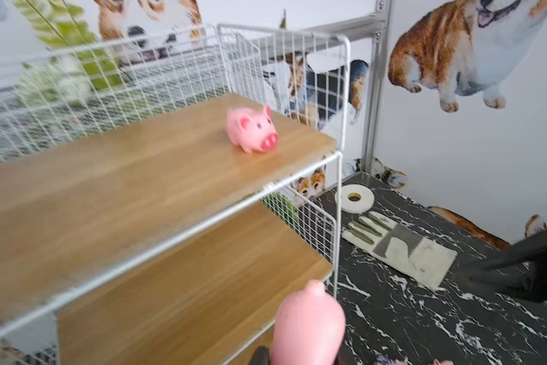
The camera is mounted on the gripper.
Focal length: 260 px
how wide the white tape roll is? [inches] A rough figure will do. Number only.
4
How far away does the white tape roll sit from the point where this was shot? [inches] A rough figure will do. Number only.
32
